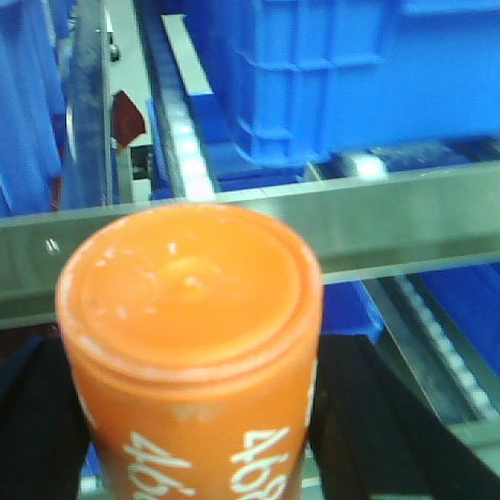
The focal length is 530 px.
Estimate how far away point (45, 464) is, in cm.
8.2
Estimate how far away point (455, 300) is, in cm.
89.3
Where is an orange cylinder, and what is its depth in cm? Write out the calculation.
Pixel: (187, 307)
Endpoints: (65, 351), (317, 351)
Size in the image = 317 - 65 = 252 px
Actual size: about 4.1 cm
Depth = focal length * actual size / size in the image = 530 * 4.1 / 252 = 8.6 cm
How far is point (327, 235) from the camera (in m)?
0.408
